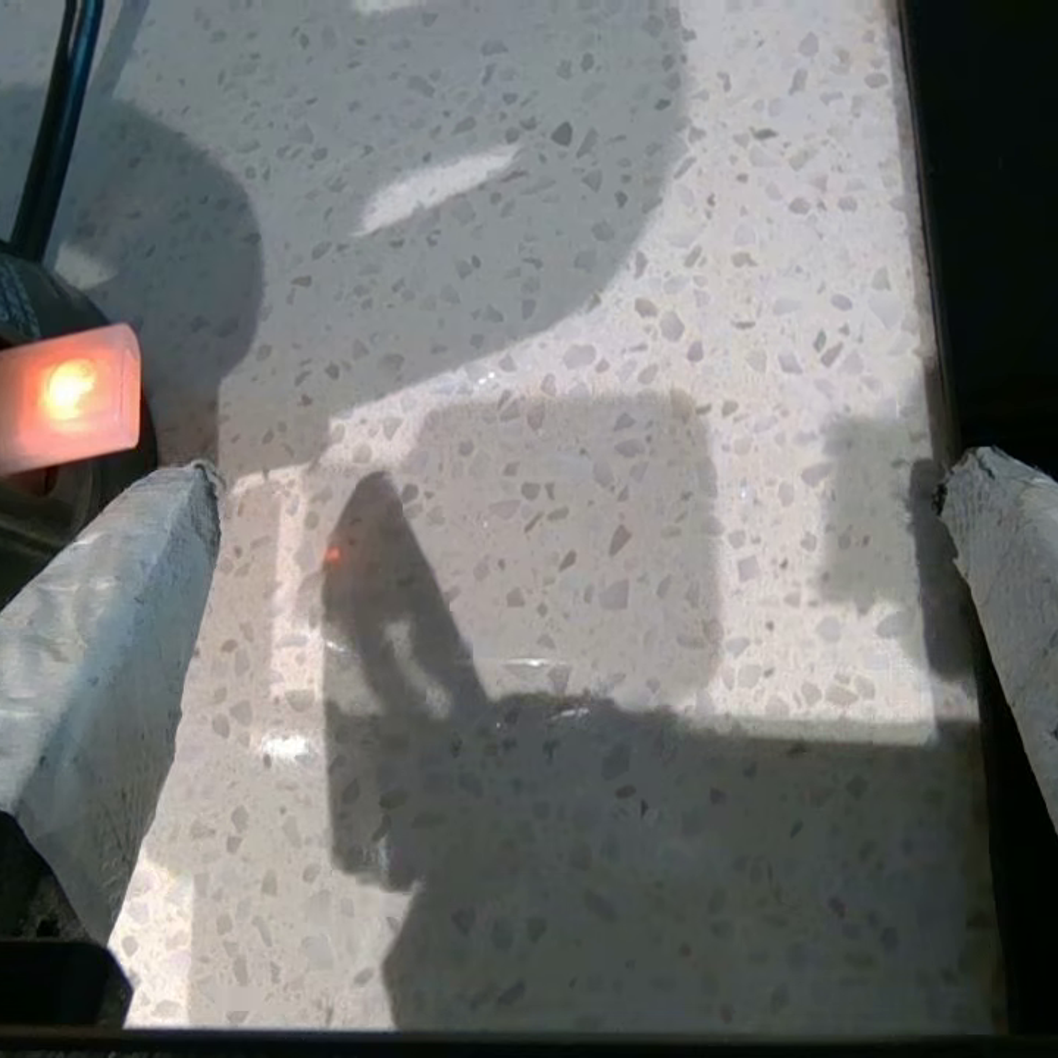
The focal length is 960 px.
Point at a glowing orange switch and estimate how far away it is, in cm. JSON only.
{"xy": [56, 387], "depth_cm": 12.6}
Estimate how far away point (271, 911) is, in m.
0.145
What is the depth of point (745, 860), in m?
0.128
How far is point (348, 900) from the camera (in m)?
0.142
